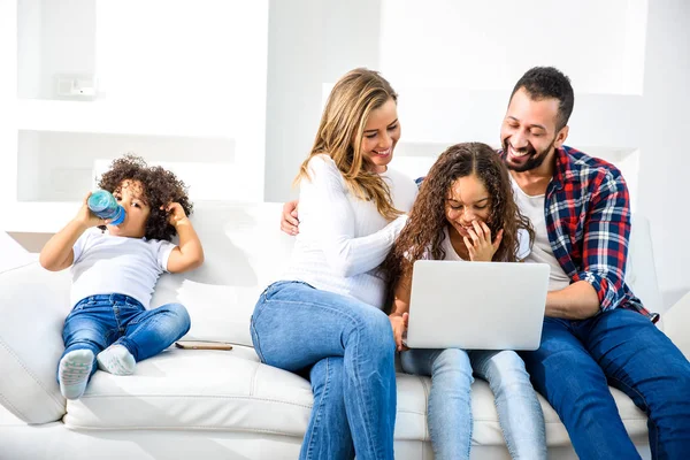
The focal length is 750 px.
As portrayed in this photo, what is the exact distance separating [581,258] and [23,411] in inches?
59.7

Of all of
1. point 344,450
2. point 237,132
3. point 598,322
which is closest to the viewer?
point 344,450

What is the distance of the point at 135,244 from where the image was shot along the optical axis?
2314 mm

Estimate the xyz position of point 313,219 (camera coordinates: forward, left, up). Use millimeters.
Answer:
(2020, 85, 29)

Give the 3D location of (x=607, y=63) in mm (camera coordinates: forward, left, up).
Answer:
(3498, -1222, 773)

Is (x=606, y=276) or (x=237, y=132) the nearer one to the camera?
(x=606, y=276)

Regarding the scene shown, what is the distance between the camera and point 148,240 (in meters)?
2.37

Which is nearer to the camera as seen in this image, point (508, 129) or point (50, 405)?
point (50, 405)

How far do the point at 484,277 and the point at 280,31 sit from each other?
2053 mm

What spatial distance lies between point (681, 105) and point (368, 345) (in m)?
2.28

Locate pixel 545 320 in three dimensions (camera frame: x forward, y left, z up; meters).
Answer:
(2.05, -0.55, -0.25)

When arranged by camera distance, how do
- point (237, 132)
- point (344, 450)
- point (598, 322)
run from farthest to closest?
point (237, 132)
point (598, 322)
point (344, 450)

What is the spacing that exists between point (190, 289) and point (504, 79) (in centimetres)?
192

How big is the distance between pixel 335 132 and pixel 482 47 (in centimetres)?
165

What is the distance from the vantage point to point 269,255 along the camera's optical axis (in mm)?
2371

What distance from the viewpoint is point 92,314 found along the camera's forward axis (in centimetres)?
210

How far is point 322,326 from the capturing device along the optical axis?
1.79m

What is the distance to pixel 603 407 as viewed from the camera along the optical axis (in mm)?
1693

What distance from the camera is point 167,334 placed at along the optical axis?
1975mm

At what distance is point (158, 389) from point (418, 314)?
0.64 meters

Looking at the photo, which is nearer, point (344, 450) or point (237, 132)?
point (344, 450)

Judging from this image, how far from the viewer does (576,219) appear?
84.0 inches

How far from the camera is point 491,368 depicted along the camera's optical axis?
1846mm
